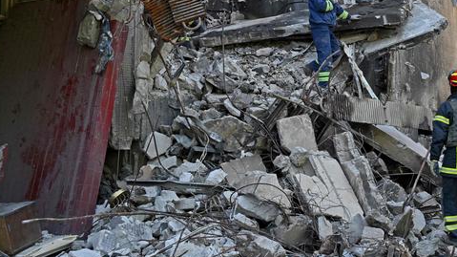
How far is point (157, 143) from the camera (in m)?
5.102
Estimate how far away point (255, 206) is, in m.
4.398
